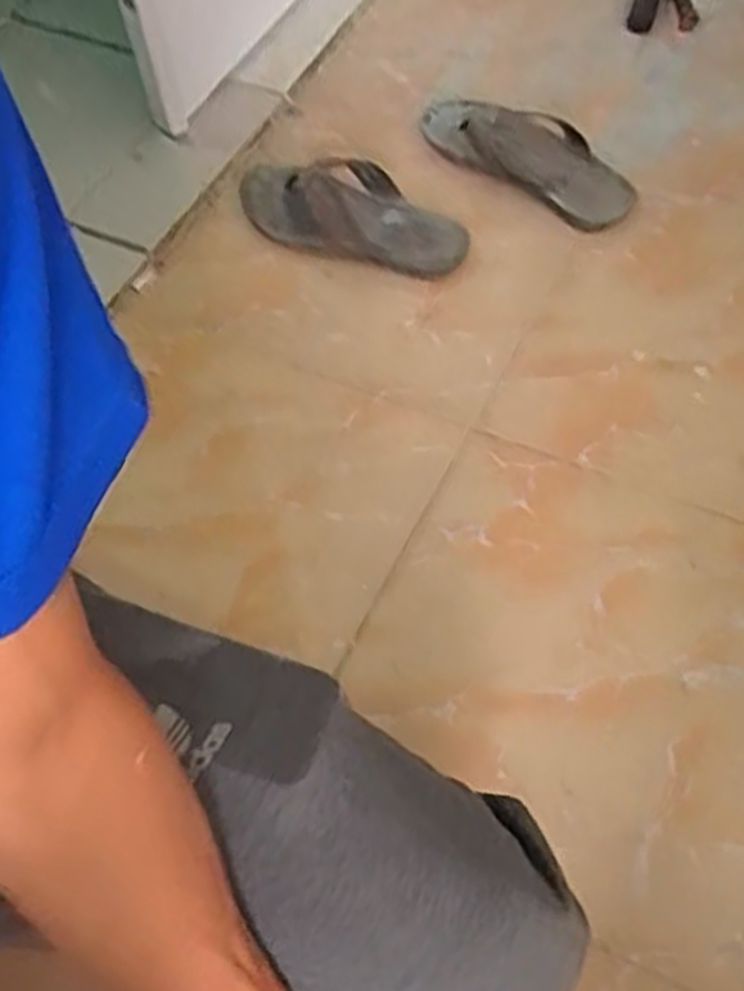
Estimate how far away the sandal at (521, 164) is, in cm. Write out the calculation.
Edge pixels: (431, 104), (631, 212)
Real size ≈ 25.7 cm
Apparent size = √((631 - 431)² + (212 - 104)²) = 227 px
Focal length ≈ 930 px
Depth = focal length × real size / apparent size = 930 × 25.7 / 227 = 105.3 cm
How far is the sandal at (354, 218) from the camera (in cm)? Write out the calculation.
Edge pixels: (240, 184), (469, 236)
Real size ≈ 25.7 cm
Apparent size = √((469 - 240)² + (236 - 184)²) = 235 px
Depth = focal length × real size / apparent size = 930 × 25.7 / 235 = 101.7 cm
